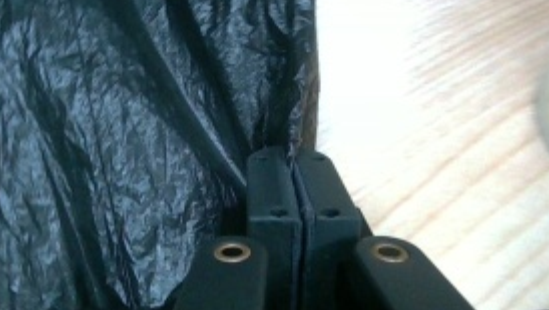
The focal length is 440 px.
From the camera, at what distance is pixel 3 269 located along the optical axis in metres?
0.09

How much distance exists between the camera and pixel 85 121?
0.10 m

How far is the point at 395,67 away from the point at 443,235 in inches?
1.99

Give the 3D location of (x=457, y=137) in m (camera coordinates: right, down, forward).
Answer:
(0.052, -0.005, 0.127)

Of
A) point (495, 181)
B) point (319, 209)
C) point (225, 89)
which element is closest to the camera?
point (319, 209)

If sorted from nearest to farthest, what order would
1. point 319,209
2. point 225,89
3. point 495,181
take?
point 319,209
point 225,89
point 495,181

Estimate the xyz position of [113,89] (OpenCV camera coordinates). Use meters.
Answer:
(-0.037, -0.015, 0.098)

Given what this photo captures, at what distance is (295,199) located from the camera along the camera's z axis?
0.09m

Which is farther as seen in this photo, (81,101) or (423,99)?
(423,99)

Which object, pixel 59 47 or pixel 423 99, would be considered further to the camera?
pixel 423 99

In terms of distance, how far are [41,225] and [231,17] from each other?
6.4 centimetres

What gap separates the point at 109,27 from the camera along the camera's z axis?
0.10 meters

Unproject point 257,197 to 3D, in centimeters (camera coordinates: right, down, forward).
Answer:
(-0.3, 0.8, 8.5)

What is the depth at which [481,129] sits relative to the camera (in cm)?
12.9

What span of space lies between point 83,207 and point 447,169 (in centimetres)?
9.5

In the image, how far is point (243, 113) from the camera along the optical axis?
101 mm

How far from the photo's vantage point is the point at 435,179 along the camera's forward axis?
12.2cm

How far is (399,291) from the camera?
0.212 ft

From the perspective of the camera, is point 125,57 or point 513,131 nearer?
point 125,57

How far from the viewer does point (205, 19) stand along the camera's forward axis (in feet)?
0.35

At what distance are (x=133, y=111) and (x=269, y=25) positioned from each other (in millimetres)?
39

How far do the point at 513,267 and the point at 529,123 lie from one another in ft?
0.14

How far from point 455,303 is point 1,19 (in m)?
0.11
